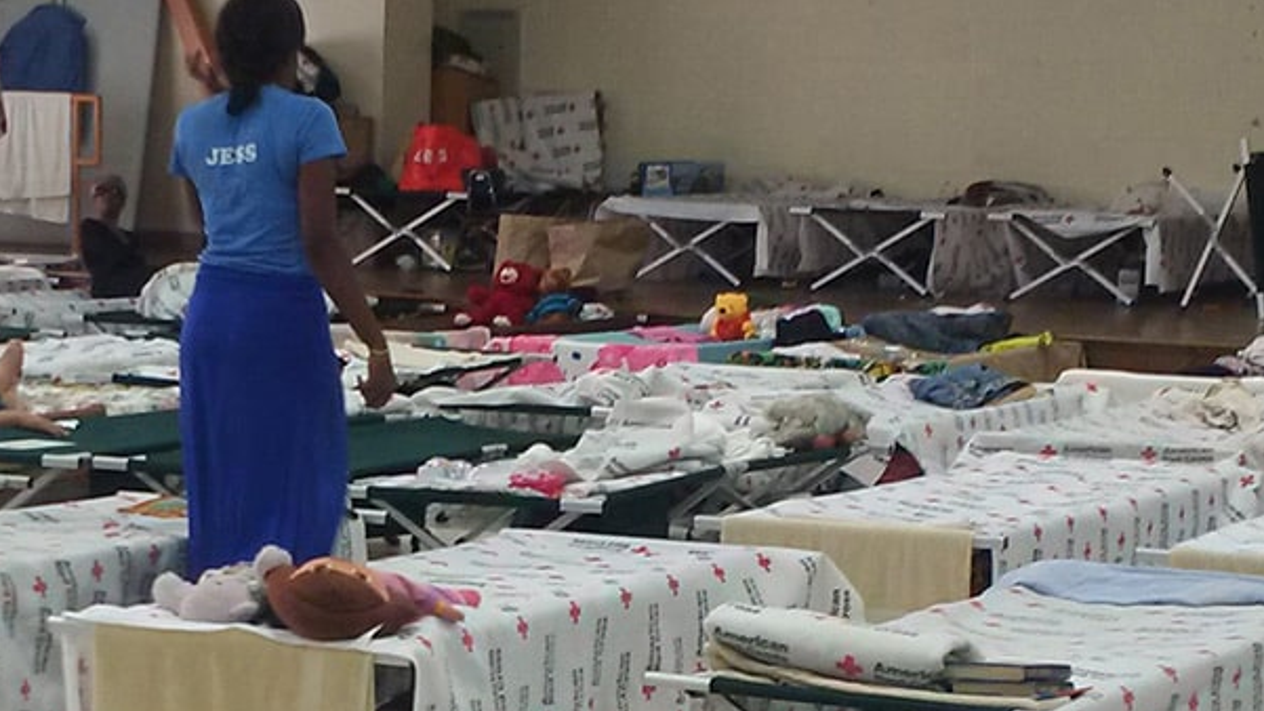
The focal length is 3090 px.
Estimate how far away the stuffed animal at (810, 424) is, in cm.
705.1
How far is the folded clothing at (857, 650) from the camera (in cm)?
421.5
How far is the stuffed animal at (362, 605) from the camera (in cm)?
453.1
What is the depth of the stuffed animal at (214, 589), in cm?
468.8
